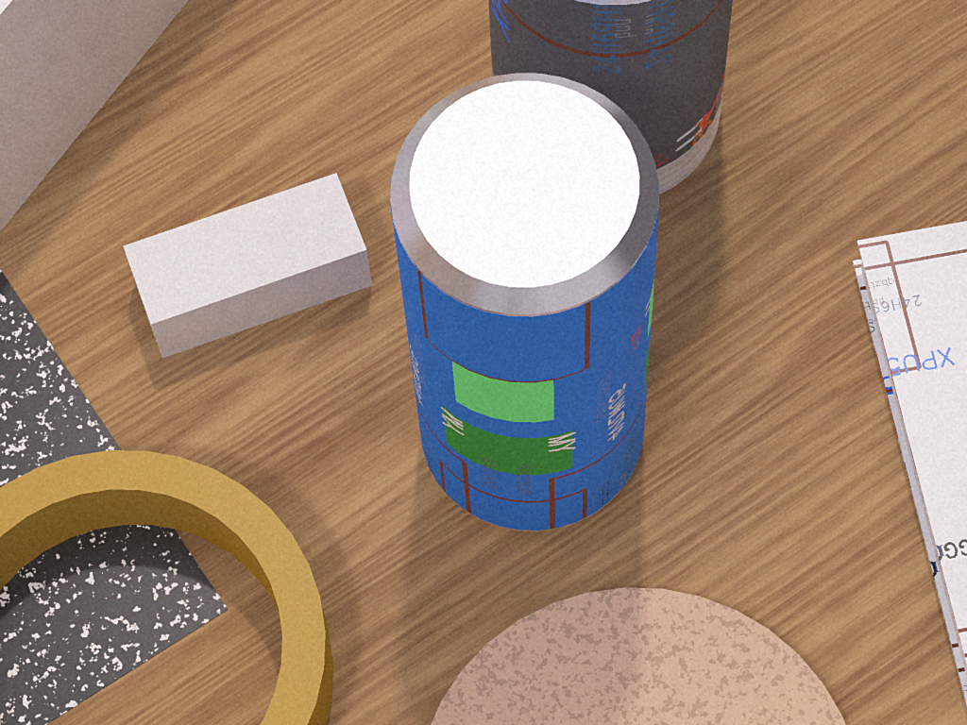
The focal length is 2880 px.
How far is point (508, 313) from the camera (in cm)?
55.6
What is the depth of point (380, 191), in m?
0.712
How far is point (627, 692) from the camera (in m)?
0.657
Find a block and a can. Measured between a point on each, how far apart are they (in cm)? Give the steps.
Block: pixel (249, 265), depth ≈ 68.2 cm
Can: pixel (528, 295), depth ≈ 55.5 cm
Difference across the image ≈ 6.5 cm
Depth difference = 68.2 − 55.5 = 12.7 cm
Total distance = √(difference across the image² + depth difference²) = √(6.5² + 12.7²) = 14.3 cm
